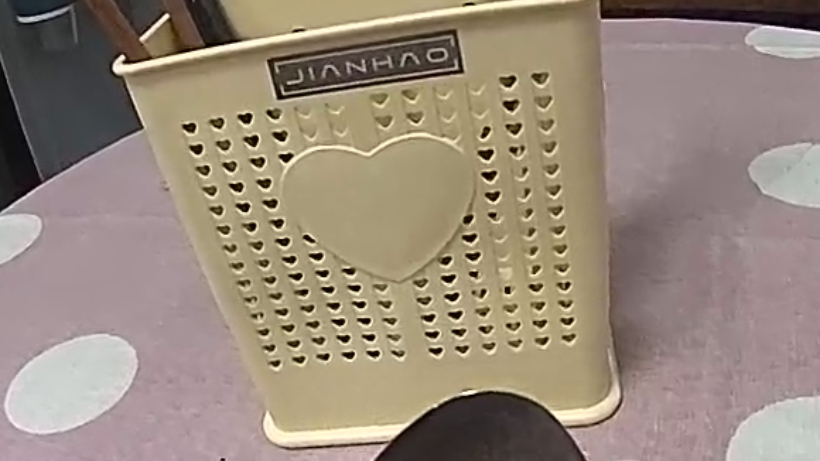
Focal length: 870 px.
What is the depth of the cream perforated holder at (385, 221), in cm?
26.7
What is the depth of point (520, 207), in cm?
25.8
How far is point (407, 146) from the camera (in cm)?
24.4
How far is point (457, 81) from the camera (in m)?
0.233
